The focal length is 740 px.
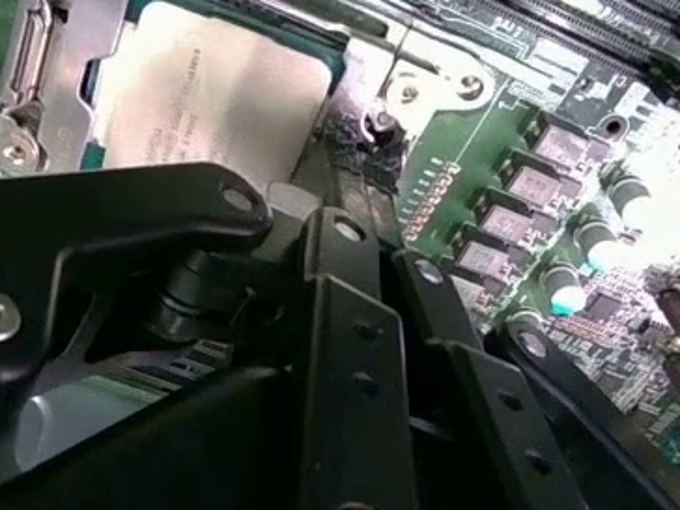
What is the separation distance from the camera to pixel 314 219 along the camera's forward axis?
11.9 centimetres

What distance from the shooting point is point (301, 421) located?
0.241ft

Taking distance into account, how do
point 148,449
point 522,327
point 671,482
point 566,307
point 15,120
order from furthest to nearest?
point 566,307, point 15,120, point 522,327, point 671,482, point 148,449

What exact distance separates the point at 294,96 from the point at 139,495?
9.7cm

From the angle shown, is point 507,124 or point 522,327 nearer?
point 522,327

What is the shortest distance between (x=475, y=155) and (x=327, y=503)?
0.362 feet

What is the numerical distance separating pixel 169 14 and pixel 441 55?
54mm

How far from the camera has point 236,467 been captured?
0.241 feet

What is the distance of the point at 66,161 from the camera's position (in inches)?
6.08

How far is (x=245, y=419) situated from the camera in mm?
79

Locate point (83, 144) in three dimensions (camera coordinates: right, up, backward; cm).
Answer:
(-5.4, 2.3, -15.2)

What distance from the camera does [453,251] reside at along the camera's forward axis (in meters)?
0.174

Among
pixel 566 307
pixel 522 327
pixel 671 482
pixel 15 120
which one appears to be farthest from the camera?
pixel 566 307

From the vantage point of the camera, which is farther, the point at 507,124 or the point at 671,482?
the point at 507,124

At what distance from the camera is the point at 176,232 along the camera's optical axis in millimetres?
97

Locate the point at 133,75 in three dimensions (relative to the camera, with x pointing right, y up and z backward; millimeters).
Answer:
(-41, 35, -143)

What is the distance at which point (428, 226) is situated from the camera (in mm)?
172

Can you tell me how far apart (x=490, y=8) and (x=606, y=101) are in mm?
33

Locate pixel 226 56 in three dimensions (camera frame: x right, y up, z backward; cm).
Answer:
(-2.2, 3.8, -14.1)

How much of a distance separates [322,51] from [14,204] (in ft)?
0.247

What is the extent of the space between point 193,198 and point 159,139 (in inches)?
2.07

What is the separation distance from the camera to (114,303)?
104 millimetres

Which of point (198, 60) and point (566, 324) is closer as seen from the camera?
point (198, 60)
